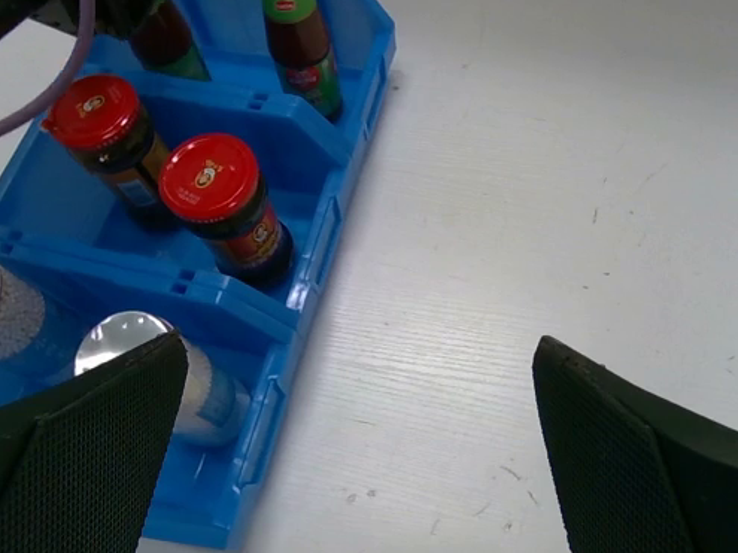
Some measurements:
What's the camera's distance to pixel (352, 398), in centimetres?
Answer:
45.4
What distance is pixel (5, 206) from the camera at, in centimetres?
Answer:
43.0
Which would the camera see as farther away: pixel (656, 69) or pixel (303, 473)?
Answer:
pixel (656, 69)
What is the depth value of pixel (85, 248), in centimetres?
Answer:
40.1
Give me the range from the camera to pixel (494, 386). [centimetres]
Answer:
44.7
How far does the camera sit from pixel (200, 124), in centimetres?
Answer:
46.9
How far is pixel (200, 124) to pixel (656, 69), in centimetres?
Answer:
42.9
